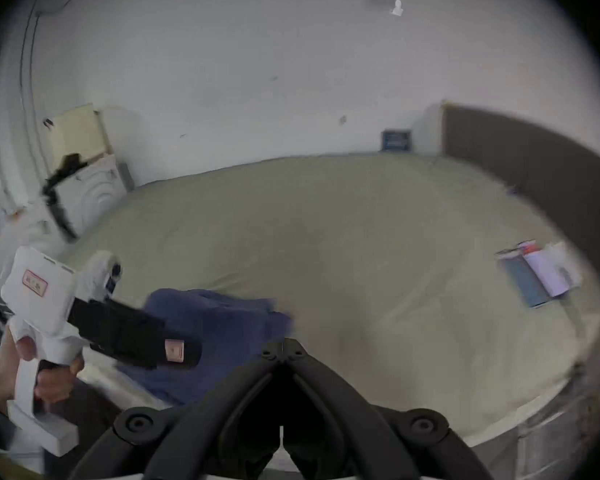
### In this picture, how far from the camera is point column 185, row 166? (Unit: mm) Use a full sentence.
The camera is separated from point column 185, row 166 by 1240 millimetres.

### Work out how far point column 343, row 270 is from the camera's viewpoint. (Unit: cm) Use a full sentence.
From the viewpoint of this photo, point column 343, row 270 is 31.2 centimetres away.

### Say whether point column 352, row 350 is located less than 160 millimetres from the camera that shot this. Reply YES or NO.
NO

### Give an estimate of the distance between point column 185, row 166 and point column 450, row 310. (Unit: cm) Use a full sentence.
A straight line from point column 185, row 166 to point column 450, row 310 would be 155.2 centimetres long.

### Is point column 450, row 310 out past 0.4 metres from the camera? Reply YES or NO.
NO

